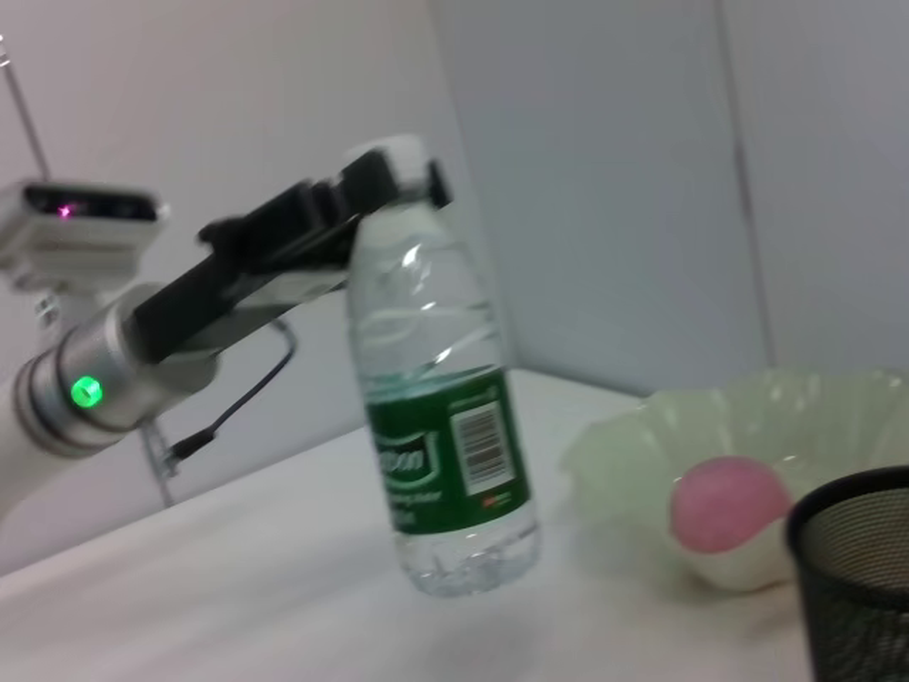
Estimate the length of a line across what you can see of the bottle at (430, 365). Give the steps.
True size ~ 18.9 cm
Edge pixels: (380, 141), (481, 592)
Size in pixels = sqrt((481 - 380)**2 + (592 - 141)**2) = 462 px
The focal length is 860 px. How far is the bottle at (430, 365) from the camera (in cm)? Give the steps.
Distance = focal length * true size / size in pixels = 860 * 18.9 / 462 = 35.2 cm
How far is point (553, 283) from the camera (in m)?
0.837
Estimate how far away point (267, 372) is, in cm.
83.8
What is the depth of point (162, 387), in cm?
41.2
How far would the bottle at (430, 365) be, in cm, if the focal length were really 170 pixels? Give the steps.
Distance = focal length * true size / size in pixels = 170 * 18.9 / 462 = 7.0 cm
